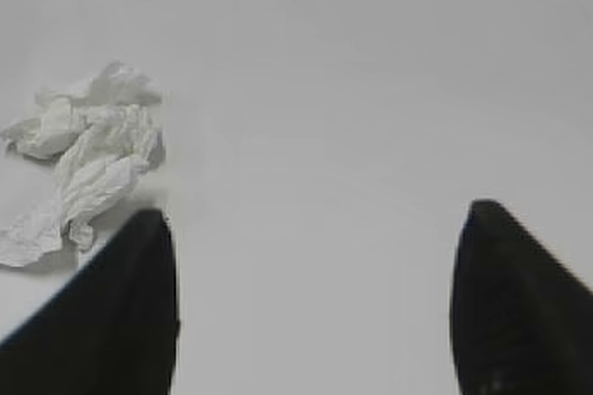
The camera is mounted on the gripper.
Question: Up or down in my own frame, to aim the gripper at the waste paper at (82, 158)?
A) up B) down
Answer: B) down

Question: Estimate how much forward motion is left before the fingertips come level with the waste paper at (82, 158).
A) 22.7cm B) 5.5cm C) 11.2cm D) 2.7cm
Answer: A) 22.7cm

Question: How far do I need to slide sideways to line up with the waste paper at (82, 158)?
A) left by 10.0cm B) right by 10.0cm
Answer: A) left by 10.0cm

